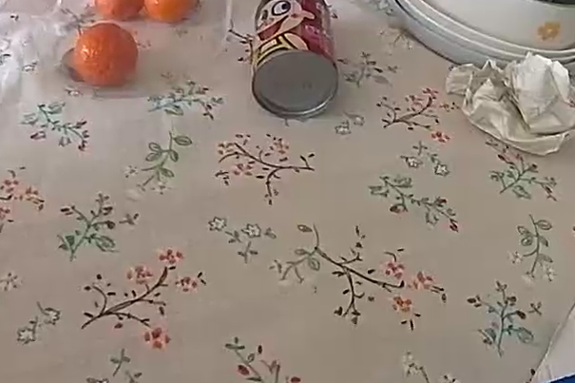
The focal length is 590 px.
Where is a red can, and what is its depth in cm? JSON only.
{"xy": [297, 76], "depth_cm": 32.8}
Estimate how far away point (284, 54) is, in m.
0.315
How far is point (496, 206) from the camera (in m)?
0.328
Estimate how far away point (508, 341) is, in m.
0.276
